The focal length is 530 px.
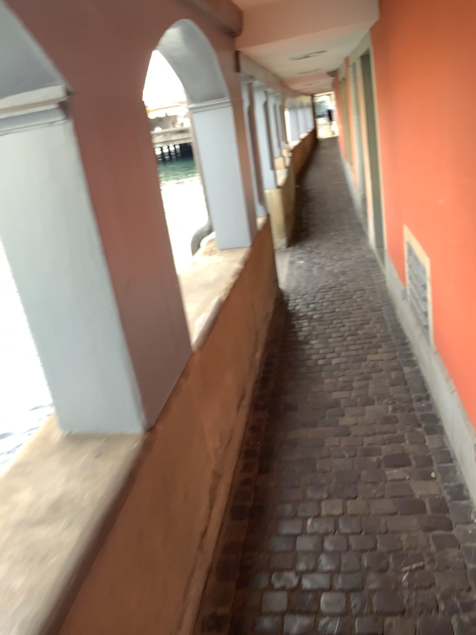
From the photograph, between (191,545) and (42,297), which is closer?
(42,297)

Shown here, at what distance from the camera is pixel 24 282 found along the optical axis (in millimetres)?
1502

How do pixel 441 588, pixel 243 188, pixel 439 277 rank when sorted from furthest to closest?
pixel 243 188
pixel 439 277
pixel 441 588

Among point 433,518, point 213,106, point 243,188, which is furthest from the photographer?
point 243,188

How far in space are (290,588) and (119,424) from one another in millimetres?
849

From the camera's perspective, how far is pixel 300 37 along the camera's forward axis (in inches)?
141

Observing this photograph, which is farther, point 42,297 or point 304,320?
point 304,320

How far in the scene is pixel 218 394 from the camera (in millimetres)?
2402

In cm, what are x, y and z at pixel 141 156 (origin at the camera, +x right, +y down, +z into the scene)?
(-29, -47, 163)

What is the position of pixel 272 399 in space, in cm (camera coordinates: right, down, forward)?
(21, 52, 313)

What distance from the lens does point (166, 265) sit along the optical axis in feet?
6.25

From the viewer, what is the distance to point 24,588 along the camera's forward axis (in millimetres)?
1063

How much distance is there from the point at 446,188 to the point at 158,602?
1760 mm

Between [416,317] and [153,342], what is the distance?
5.39 ft

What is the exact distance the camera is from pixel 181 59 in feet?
9.40

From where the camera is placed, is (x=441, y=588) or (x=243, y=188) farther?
(x=243, y=188)

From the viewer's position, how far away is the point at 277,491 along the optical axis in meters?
2.33

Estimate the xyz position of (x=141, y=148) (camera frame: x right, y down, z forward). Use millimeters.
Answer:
(-292, -494, 1630)

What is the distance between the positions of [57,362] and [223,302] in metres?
1.27

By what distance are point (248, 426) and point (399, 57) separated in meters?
2.05

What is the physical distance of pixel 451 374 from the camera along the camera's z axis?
2.36 meters

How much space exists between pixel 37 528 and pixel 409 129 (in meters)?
2.49

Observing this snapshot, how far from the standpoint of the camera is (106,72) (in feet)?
4.87
